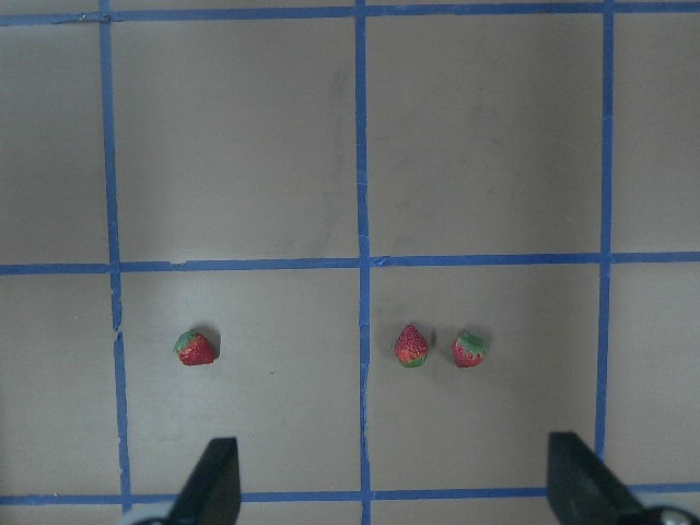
Input: Where along the depth axis is point column 397, row 78, counting from the camera? In cm, please. Return JSON.
Output: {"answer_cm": 47.7}
Input: I need the actual distance from point column 397, row 78 to point column 349, row 152, not the on-screen one. In cm, please. Return JSON.
Output: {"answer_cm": 8.2}
Input: Guess how far point column 248, row 369 is from the lens. In cm, please. Return JSON.
Output: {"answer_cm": 50.1}
Input: Tell me how far into the scene point column 298, row 266 sits, measured from the camera. In cm, please. Return JSON.
Output: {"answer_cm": 49.2}
Input: Where along the depth axis is point column 349, row 152, counting from the camera? In cm, please. Return JSON.
Output: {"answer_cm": 48.3}
Input: Point column 298, row 266 to point column 248, row 369, how far? In cm, please. Return JSON.
Output: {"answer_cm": 11.3}
Input: For this image, determine the depth of point column 652, row 175. In cm, please. Return JSON.
Output: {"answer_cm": 48.4}
Input: Point column 31, row 225 is less than 120 cm from camera, true? Return JSON.
Output: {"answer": true}
